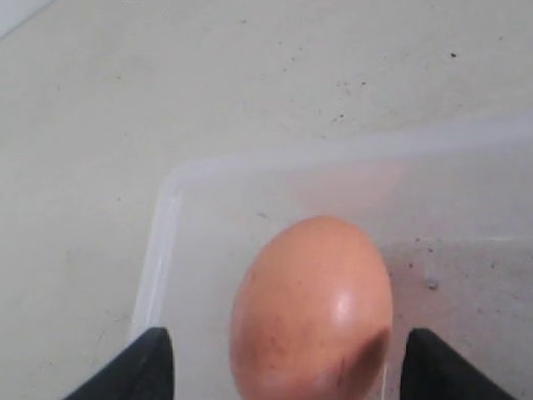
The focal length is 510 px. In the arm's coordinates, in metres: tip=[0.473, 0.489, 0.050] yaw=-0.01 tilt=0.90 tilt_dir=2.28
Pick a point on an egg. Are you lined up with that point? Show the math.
Egg: at (310, 325)
Going straight down, the gripper lands at: (290, 364)
Gap right in the image ≈ 0.005 m
Gap up in the image ≈ 0.009 m
Image right, in the arm's axes = (cos(yaw), sin(yaw)) = (cos(-0.01), sin(-0.01)) = (1.000, -0.010)
Image up, in the arm's axes = (-sin(yaw), cos(yaw)) = (0.010, 1.000)
Move = gap right × image right + gap up × image up = 0.005 × (1.000, -0.010) + 0.009 × (0.010, 1.000) = (0.005, 0.009) m
New position = tip + move = (0.473, 0.489) + (0.005, 0.009) = (0.478, 0.498) m
Length of the move = √(0.005² + 0.009²) = 0.010 m
Lined up (within 0.02 m)? 0.010 < 0.02, so yes
